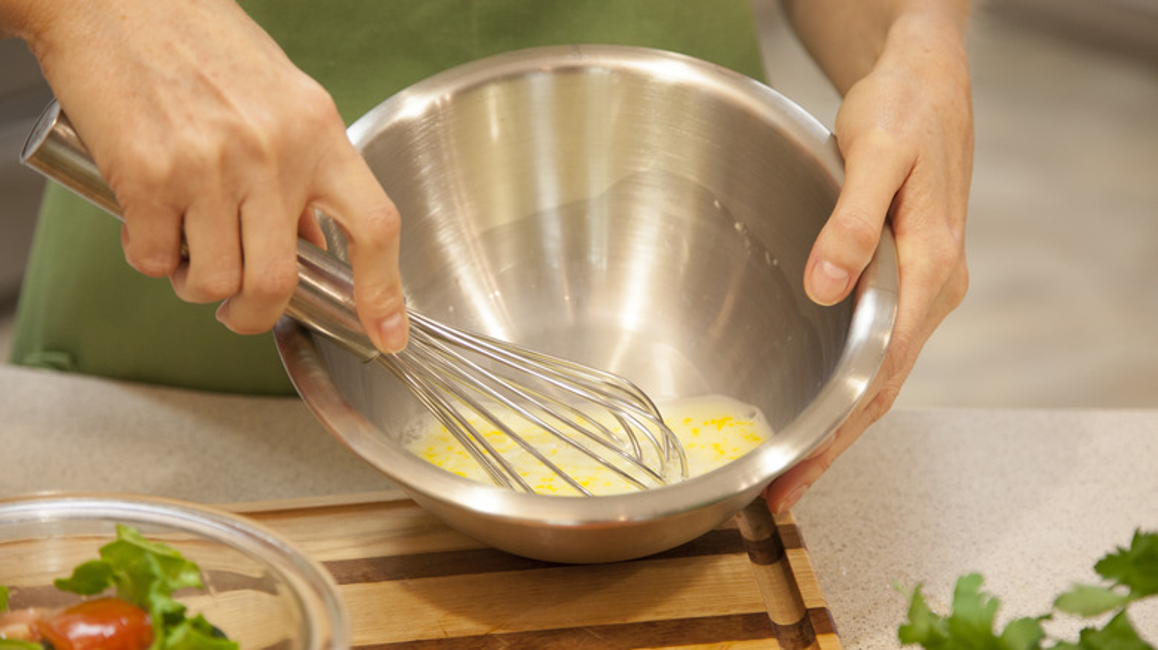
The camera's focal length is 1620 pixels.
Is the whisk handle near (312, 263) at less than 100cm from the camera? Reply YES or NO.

YES

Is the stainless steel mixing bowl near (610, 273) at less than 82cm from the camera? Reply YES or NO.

YES

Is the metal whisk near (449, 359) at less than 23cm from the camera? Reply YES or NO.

NO

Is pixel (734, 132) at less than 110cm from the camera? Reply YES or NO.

YES

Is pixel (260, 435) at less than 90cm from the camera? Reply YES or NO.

YES

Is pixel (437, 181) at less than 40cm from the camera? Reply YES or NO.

NO

